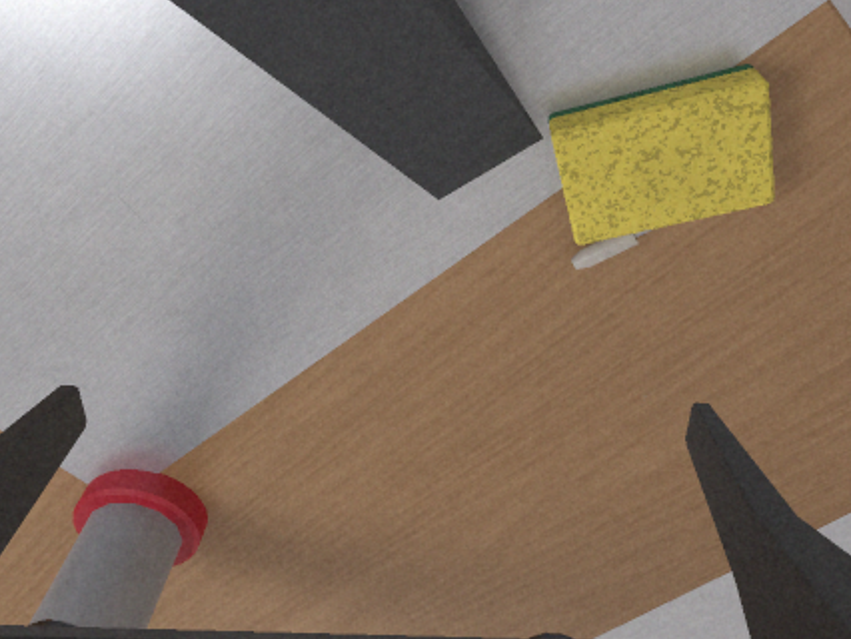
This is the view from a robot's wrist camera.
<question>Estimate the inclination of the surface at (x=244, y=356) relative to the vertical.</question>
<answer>Approx. 90°</answer>
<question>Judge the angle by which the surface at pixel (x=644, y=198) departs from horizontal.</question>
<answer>Approx. 0°</answer>
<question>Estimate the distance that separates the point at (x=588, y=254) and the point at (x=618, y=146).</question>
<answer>Approx. 7.3 cm</answer>
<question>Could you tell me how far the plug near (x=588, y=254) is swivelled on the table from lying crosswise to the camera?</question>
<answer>Approx. 34°</answer>
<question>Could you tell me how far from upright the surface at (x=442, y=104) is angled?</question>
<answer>Approx. 57°</answer>
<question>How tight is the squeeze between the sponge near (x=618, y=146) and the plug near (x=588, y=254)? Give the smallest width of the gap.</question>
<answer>Approx. 0.6 cm</answer>
